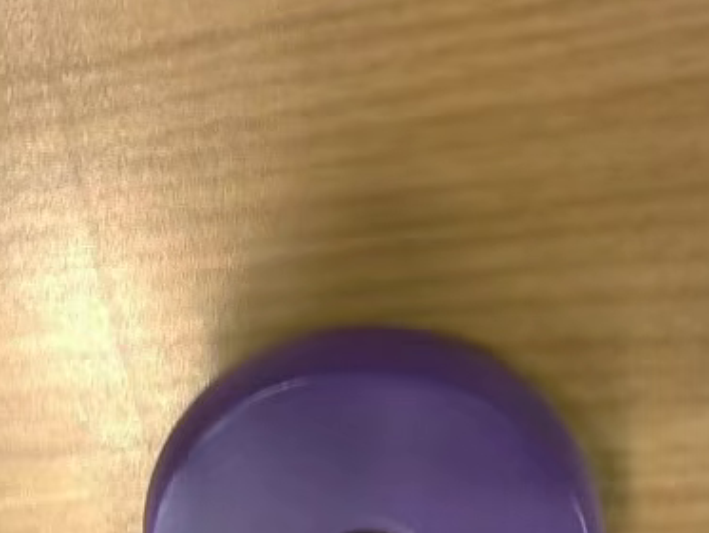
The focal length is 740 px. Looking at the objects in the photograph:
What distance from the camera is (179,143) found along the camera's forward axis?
12.4 cm

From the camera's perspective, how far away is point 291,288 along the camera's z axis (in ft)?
0.419

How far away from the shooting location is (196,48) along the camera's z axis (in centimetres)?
12.0

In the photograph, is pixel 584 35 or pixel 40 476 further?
pixel 40 476

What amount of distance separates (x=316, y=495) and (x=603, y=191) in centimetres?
6.6

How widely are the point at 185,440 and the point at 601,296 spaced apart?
0.072 m

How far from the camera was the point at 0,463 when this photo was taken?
141 millimetres

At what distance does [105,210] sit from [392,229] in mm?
49

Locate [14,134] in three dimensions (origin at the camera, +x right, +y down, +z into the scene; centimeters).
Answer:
(-5.7, -2.2, 12.6)

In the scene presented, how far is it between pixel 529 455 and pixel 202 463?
0.050 m

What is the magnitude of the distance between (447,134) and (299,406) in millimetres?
49

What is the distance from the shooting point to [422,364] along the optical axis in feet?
0.360

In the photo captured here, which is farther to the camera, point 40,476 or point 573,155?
point 40,476

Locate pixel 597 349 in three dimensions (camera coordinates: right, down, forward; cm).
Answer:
(4.2, 1.4, 12.5)

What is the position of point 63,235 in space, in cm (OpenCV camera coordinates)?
(-5.1, -0.5, 12.9)

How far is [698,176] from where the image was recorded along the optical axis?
0.385 feet

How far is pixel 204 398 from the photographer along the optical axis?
11.9 centimetres

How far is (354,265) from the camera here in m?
0.126

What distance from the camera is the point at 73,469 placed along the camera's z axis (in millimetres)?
140

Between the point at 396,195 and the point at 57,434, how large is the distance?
0.079 meters

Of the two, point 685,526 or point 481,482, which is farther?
point 685,526
